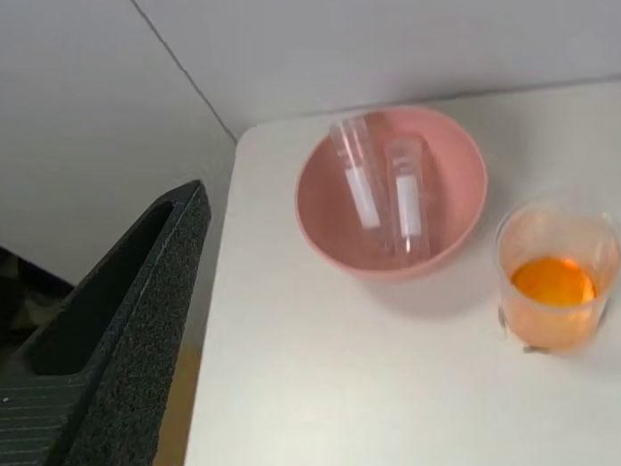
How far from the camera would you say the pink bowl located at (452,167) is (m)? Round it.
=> 0.47m
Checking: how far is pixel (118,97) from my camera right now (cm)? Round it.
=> 57cm
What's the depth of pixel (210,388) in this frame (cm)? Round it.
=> 50cm
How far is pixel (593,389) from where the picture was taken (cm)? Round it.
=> 40cm
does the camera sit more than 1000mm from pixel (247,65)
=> No
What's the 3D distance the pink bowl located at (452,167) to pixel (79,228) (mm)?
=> 563mm
